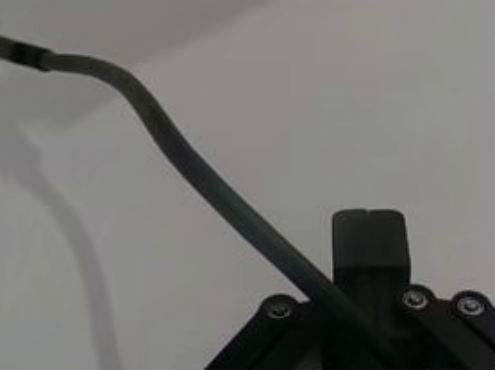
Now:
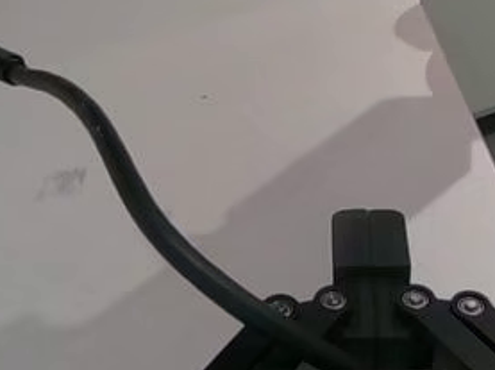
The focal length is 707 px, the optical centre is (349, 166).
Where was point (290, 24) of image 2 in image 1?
out of view
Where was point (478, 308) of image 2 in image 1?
on the gripper
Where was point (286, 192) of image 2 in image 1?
out of view
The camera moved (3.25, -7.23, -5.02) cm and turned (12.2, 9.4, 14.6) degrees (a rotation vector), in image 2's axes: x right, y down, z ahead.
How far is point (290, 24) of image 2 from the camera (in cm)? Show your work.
Same point in image 1: out of view, so can't triangulate
Estimated depth ≈ 44.7 cm
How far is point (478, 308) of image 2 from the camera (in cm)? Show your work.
Same point in image 1: it moves with the camera, so can't triangulate
Estimated depth ≈ 15.0 cm
